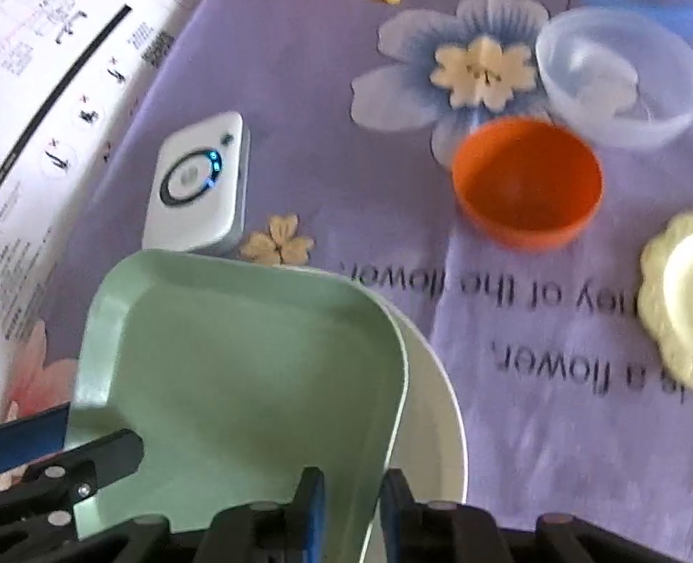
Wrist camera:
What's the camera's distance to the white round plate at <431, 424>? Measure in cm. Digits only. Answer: 19.4
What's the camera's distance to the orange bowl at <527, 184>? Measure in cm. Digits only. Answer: 23.6
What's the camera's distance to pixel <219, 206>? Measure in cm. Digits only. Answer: 27.9
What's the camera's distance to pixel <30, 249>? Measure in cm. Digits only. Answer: 34.9
